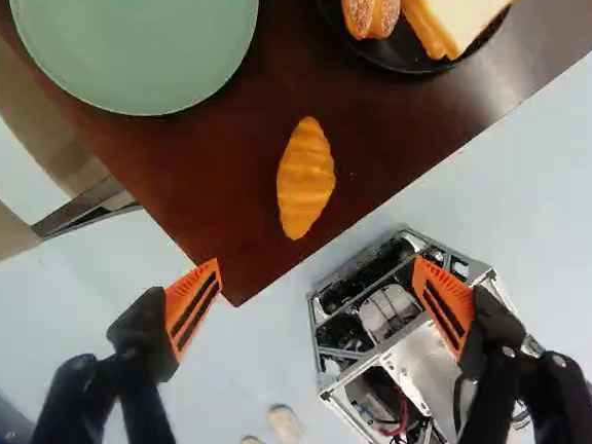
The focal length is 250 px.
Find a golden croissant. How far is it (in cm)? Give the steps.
Pixel: (305, 170)
Edge pixels: (305, 117), (305, 232)
Size in the image = 232 − 117 = 115 px
Actual size ≈ 13.5 cm
Depth = focal length × actual size ÷ size in the image = 250 × 13.5 ÷ 115 = 29.3 cm
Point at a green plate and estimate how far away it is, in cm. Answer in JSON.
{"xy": [141, 36], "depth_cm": 26.1}
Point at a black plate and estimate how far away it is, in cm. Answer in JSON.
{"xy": [397, 53], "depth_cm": 29.7}
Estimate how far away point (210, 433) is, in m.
1.313
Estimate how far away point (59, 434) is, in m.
0.076
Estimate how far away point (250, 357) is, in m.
1.220
